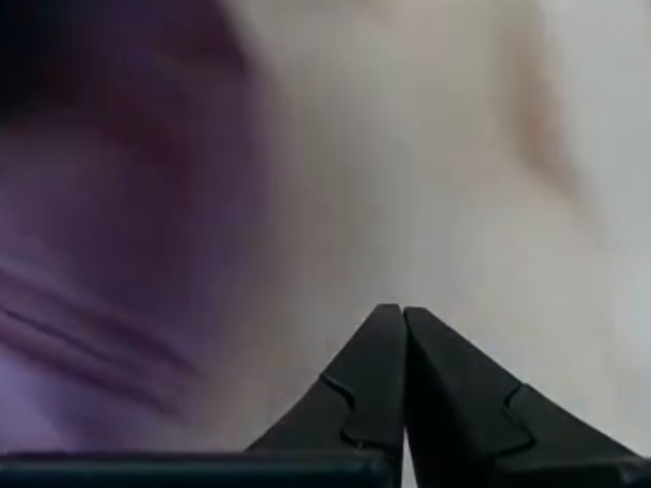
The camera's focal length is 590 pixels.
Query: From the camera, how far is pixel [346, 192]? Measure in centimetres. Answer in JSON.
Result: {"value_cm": 16.7}
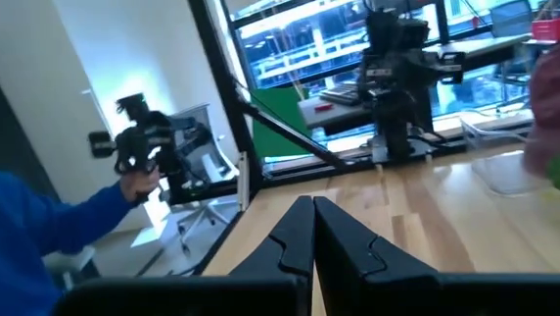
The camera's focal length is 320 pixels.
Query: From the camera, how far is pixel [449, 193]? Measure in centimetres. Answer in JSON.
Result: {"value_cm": 55.9}
